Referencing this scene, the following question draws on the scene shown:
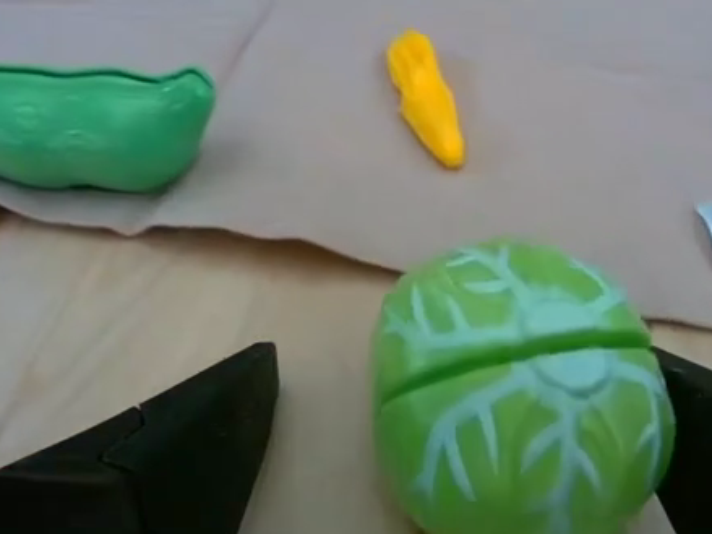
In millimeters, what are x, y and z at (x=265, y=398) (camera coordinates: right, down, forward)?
(-17, 25, 98)

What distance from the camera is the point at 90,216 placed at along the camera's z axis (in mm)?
138

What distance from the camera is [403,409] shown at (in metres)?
0.08

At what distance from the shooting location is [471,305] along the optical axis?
3.07 inches

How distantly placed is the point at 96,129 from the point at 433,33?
0.13 m

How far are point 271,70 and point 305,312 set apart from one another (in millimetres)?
101

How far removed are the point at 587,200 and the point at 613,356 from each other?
87 mm

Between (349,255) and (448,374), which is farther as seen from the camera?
(349,255)

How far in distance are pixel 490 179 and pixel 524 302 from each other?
0.08 m

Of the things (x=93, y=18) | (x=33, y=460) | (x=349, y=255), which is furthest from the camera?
(x=93, y=18)

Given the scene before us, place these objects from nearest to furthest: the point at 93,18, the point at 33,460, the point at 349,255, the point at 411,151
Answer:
the point at 33,460, the point at 349,255, the point at 411,151, the point at 93,18

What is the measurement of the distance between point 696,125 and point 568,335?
142 millimetres

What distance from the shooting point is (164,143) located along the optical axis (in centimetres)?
13.1

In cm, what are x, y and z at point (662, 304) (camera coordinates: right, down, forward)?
(7.5, 0.9, 12.4)

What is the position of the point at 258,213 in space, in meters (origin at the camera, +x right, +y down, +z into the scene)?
(-0.025, -0.014, 0.139)

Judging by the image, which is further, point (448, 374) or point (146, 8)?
point (146, 8)

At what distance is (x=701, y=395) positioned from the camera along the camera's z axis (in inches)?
2.91

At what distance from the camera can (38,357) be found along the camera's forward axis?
0.12m

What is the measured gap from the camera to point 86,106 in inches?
5.06

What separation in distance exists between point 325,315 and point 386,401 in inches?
1.79

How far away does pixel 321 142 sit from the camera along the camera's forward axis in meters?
0.16

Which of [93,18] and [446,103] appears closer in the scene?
[446,103]

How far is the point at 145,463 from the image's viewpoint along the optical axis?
62 millimetres
